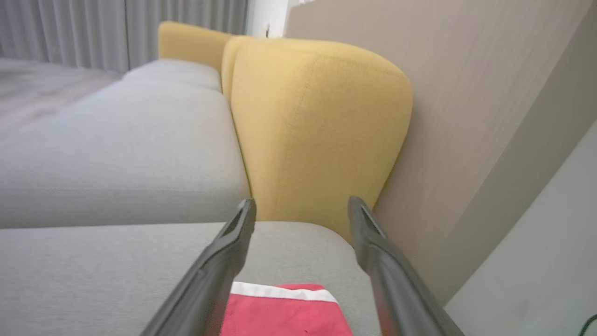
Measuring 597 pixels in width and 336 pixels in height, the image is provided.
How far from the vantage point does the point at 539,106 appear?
350mm

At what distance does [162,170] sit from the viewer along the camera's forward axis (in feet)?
1.68

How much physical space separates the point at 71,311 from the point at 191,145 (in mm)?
489

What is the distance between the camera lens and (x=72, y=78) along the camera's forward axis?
7.345 ft

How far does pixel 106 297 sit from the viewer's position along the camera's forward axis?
0.753 ft

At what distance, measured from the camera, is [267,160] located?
0.54 m

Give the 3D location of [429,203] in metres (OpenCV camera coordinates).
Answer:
(0.285, 0.037, 0.498)

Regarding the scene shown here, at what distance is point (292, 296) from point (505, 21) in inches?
21.62

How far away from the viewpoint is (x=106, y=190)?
1.460 feet

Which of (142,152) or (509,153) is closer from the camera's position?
(509,153)

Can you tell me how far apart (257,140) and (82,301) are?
1.602ft

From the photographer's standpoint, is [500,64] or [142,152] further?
[142,152]

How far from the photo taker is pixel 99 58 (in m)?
2.74

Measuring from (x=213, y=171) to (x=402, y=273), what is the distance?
1.827 feet

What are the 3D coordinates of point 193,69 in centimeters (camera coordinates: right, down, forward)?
(-85.2, -94.3, 183.7)

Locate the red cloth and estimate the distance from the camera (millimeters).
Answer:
(285, 315), 222 millimeters

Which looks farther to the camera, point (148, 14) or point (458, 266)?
point (148, 14)

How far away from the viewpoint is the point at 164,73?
4.626 ft
